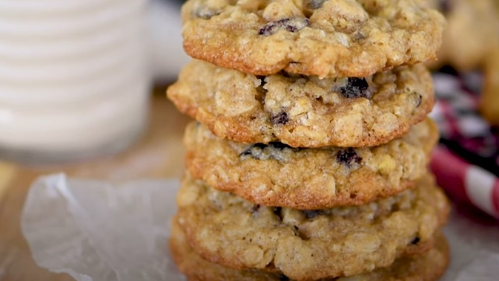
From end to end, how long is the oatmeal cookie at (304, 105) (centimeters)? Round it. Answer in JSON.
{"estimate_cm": 7}
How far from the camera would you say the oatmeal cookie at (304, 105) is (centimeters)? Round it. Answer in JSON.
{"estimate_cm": 35}
